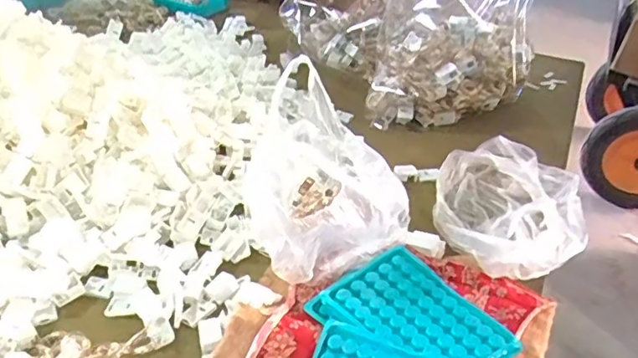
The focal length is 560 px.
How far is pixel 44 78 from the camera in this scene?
581 millimetres

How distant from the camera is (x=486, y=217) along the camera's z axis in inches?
21.88

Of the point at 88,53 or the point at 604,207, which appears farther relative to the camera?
the point at 604,207

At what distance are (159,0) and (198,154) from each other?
0.615 m

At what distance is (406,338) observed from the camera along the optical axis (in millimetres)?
417

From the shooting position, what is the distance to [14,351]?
0.413 m

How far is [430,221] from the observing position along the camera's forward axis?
57.6cm

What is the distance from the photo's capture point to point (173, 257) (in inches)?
19.76

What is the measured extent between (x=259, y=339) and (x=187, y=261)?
5.12 inches

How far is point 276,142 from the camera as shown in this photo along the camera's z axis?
1.809ft

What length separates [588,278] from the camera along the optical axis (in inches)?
55.72

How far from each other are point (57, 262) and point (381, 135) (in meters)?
0.421

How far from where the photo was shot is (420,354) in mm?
400

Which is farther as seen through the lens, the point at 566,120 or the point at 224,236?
the point at 566,120

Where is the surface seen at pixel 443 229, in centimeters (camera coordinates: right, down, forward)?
(12.0, 4.9, 53.9)

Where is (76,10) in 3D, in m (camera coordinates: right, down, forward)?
(-0.454, -0.316, 1.050)

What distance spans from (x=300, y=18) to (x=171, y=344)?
0.570 m

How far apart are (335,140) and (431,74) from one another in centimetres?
20.6

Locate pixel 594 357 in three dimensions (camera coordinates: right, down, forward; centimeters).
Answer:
(62.5, 40.6, 127.3)

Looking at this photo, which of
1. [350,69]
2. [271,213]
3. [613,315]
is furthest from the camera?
[613,315]

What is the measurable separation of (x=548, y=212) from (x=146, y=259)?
36.8 cm

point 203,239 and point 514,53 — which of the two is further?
point 514,53

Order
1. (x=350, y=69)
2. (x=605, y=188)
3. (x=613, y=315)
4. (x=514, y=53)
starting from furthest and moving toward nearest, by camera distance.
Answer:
(x=605, y=188)
(x=613, y=315)
(x=350, y=69)
(x=514, y=53)
